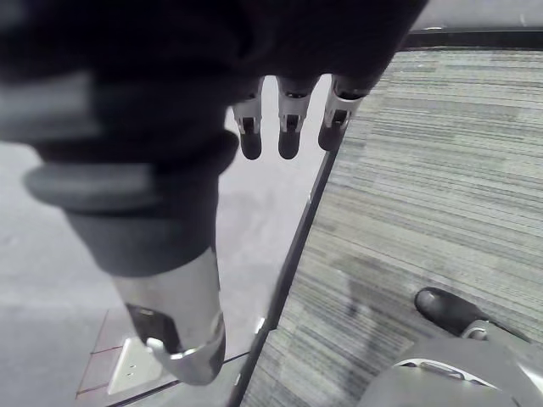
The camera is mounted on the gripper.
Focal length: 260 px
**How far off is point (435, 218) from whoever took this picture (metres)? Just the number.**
0.565

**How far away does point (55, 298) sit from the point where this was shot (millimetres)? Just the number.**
270

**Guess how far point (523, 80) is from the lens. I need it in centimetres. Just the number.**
53.9

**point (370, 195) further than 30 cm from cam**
Yes

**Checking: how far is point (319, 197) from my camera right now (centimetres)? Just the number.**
71.5

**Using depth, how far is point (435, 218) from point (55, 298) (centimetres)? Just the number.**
66.8

